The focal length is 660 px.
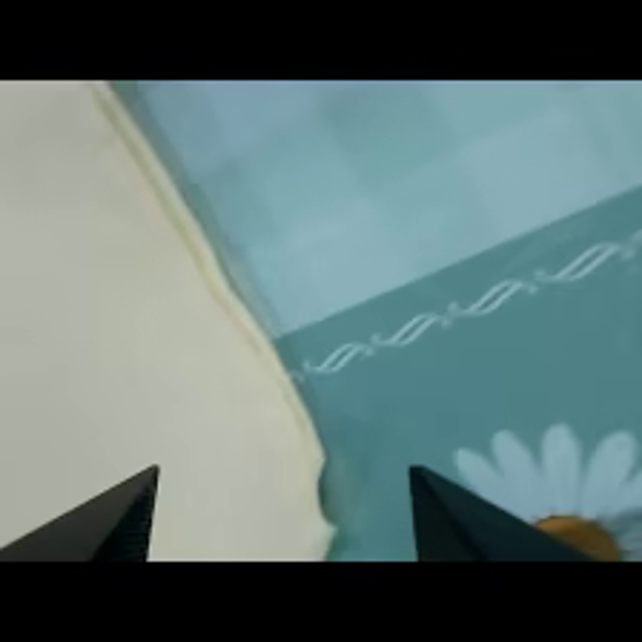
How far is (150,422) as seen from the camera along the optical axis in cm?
34.9

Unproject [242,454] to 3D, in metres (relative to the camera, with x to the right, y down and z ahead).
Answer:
(-0.019, 0.050, 0.334)

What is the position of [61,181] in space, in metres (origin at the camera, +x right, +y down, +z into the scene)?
(-0.107, -0.086, 0.323)

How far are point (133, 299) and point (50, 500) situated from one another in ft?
0.448

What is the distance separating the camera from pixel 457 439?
29.3cm

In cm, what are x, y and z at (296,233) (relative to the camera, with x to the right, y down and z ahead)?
(0.8, -5.5, 29.2)

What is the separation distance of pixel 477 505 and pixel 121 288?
227 mm

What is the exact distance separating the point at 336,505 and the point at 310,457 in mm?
28

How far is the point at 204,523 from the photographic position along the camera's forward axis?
0.351 meters

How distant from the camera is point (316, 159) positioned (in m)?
0.276

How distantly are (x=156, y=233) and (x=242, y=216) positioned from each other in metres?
0.047

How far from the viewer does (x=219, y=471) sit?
0.340 meters

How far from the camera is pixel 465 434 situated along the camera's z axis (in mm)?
291

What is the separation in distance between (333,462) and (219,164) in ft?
0.490

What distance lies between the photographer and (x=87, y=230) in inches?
12.94

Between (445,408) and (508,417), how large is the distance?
0.087ft

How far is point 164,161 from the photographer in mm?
301

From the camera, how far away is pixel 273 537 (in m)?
0.340
